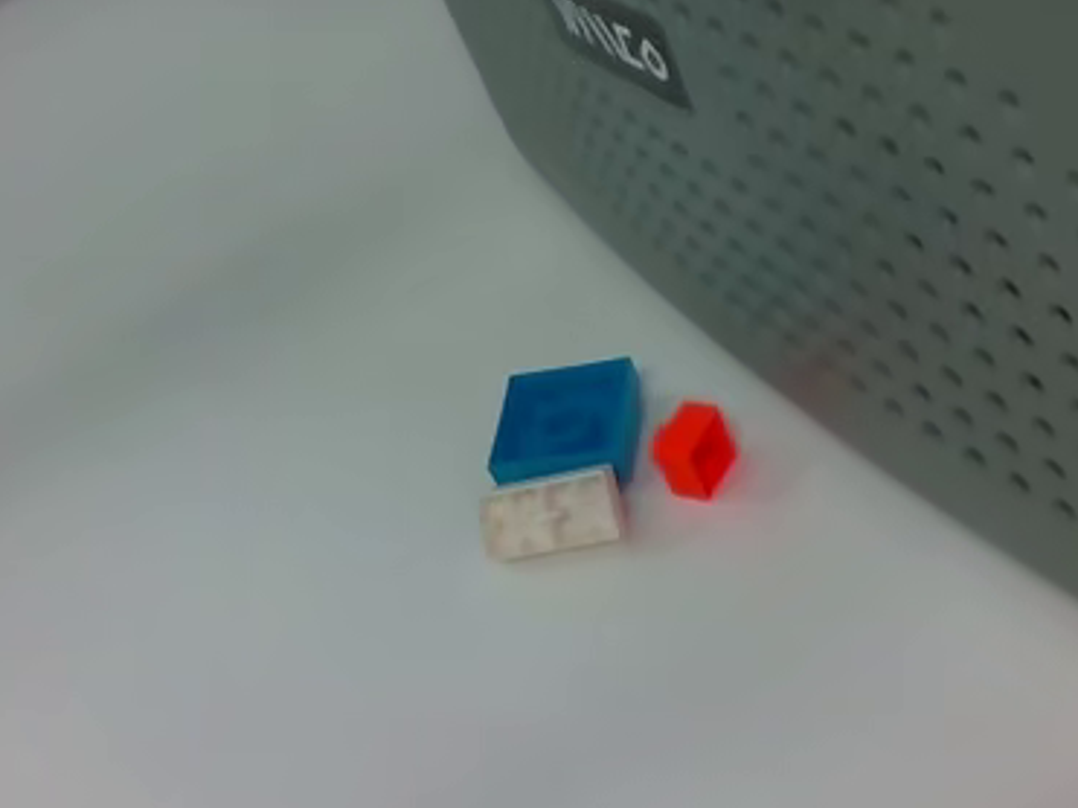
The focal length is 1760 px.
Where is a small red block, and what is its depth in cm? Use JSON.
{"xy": [693, 449], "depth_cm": 38.2}
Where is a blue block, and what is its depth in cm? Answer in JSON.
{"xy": [570, 419], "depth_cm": 41.2}
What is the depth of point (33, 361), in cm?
54.1
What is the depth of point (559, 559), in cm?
39.6
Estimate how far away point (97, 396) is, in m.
0.52
